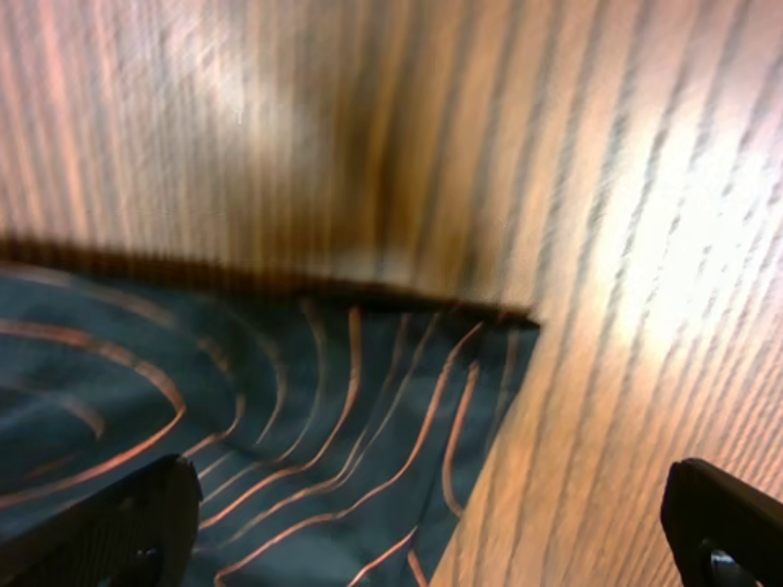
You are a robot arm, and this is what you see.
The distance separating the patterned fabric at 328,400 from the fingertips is 0.057 m.
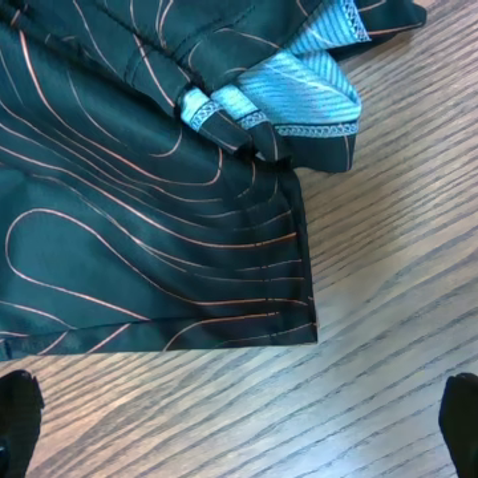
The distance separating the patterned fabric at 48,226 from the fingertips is 0.143 m.
